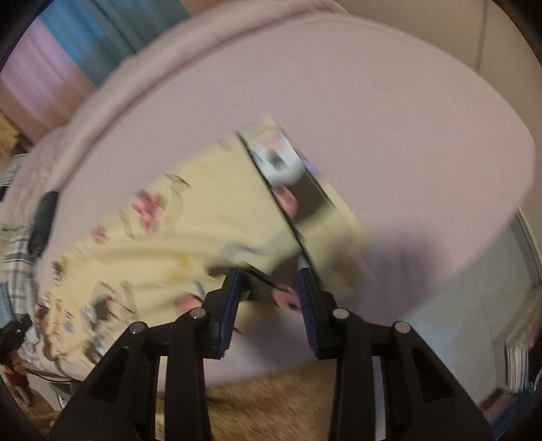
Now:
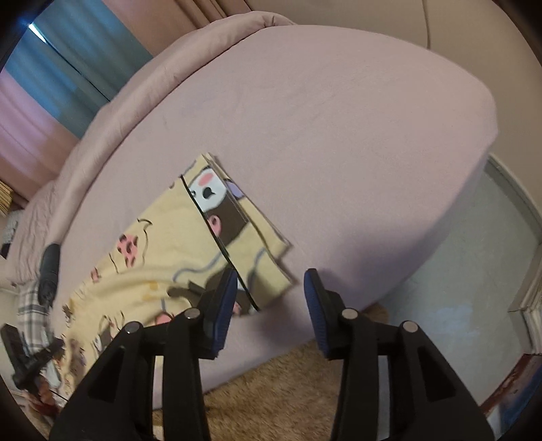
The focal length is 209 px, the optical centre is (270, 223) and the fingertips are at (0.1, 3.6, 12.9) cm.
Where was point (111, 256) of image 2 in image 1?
[124, 214]
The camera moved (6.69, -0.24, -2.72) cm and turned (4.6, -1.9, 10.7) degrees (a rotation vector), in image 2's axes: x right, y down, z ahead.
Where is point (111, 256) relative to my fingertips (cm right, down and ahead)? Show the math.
Same point in image 1: (124, 214)
Lens distortion: too large to triangulate
Depth ≈ 21.9 cm
Right of the camera ≈ -21.4 cm
Down from the camera ≈ 4.4 cm
From the fingertips = (right, down, depth) − fingertips = (-21.4, 4.4, 21.9) − (0.1, 3.6, 12.9) = (-21.5, 0.8, 9.0) cm
Between the fingers? no
